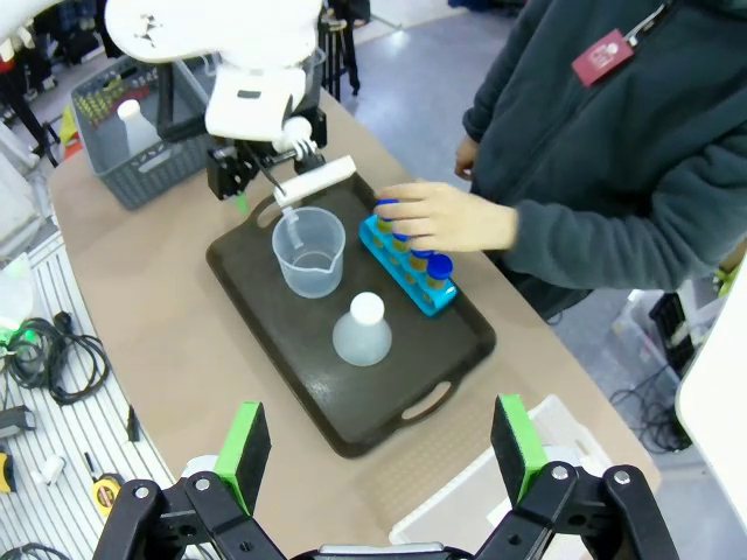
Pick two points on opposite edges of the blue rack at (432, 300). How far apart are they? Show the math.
Actual span: about 17.4 cm
Edges: (362, 222), (445, 305)
Apparent span = sqrt((445 - 362)^2 + (305 - 222)^2) = 117 px
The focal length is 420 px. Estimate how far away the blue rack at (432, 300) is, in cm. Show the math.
Depth = focal length * actual span / apparent span = 420 * 17.4 / 117 = 62.5 cm
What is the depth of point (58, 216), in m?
0.658
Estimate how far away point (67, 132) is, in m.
1.477
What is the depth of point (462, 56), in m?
2.232
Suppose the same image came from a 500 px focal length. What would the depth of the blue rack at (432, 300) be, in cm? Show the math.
Depth = focal length * actual span / apparent span = 500 * 17.4 / 117 = 74.4 cm
